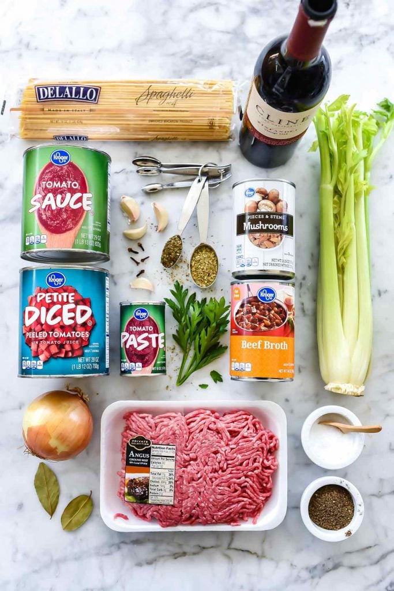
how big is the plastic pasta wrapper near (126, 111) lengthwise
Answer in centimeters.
Around 26.6 cm, longest side.
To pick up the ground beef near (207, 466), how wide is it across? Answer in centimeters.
Something like 17.2 cm.
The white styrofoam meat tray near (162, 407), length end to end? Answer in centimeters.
Somewhere around 21.2 cm.
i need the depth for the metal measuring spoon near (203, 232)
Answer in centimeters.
It's 82.7 cm away.
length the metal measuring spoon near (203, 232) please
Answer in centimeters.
close to 14.7 cm
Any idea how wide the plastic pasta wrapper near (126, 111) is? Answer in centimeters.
Somewhere near 6.9 cm.
